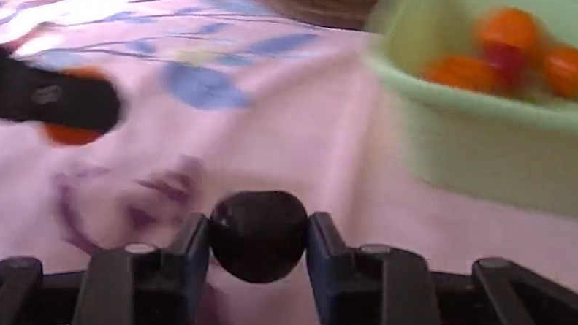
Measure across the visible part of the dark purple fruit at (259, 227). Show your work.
Real size ≈ 2.6 cm
Edges: (259, 191), (259, 283)
Apparent size = 283 - 191 = 92 px
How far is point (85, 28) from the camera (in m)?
0.377
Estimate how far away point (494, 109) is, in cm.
17.4
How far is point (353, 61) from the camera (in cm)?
31.6
